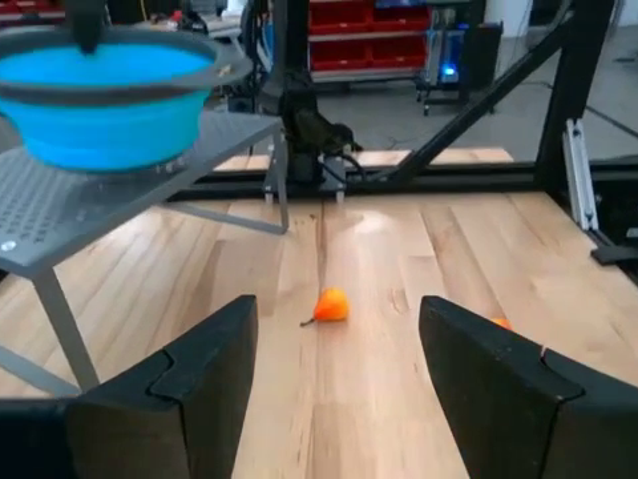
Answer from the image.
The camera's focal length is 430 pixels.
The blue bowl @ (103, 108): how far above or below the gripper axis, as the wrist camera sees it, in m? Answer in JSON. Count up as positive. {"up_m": 0.043}
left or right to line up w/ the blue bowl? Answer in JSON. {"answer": "left"}
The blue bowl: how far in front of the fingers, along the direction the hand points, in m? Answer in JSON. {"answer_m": 0.205}
